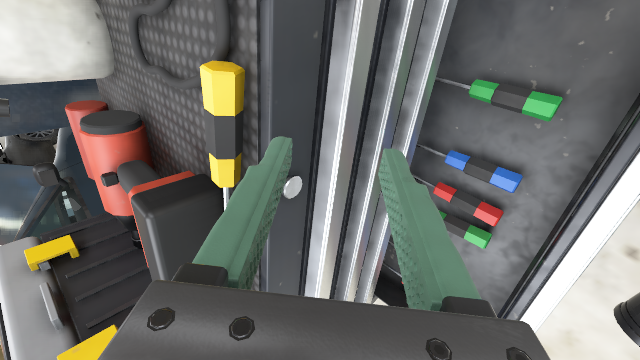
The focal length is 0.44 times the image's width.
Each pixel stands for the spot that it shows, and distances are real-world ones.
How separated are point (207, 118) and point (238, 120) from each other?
0.02 metres

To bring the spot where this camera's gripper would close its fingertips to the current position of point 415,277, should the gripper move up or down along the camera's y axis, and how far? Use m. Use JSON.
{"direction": "down", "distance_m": 0.044}

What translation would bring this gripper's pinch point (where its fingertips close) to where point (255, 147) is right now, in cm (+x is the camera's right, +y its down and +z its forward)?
(-6.0, -1.2, 6.3)

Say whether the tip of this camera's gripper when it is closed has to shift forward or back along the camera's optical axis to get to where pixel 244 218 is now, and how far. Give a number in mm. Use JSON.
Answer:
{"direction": "back", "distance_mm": 70}

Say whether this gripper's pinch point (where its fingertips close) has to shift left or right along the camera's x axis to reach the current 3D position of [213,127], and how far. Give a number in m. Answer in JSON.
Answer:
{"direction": "left", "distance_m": 0.088}

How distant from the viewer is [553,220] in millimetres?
394

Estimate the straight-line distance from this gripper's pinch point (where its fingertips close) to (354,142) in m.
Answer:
0.10

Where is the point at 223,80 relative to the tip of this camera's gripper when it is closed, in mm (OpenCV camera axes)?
(-74, -53, 29)

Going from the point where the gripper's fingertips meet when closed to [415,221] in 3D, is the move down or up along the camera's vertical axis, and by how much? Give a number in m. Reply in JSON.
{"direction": "down", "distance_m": 0.029}

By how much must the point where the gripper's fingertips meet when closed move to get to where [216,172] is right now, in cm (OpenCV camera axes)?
(-9.5, 0.7, 7.6)

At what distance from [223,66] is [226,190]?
108 millimetres

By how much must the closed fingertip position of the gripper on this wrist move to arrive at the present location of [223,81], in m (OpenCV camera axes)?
(-0.074, -0.053, 0.030)

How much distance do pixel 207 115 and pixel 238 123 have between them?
0.074ft

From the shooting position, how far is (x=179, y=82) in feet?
0.88

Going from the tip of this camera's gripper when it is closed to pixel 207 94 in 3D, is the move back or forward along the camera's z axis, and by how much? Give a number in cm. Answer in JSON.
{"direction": "forward", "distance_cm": 3.8}

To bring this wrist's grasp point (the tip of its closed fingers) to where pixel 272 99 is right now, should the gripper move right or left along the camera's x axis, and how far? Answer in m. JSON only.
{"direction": "left", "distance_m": 0.043}

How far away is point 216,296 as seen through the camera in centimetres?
6.0

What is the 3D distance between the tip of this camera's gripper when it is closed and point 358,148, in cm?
16.5

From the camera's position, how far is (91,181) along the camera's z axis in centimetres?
199.6

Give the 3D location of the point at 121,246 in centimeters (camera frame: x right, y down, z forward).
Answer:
(-31.4, 10.5, 46.3)
